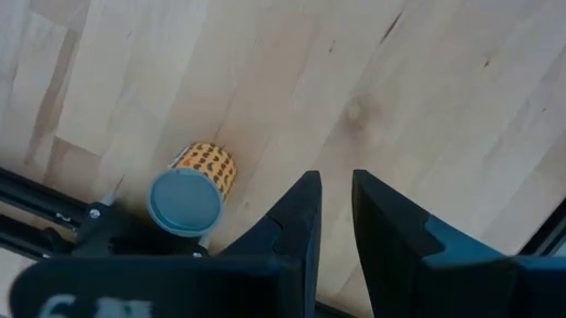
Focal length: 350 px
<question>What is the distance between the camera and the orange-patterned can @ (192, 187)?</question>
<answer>Depth: 29.0 centimetres.</answer>
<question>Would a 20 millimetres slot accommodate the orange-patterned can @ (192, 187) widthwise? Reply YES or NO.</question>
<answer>NO</answer>
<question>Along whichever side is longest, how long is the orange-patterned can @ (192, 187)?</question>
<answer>Around 8.4 centimetres long.</answer>
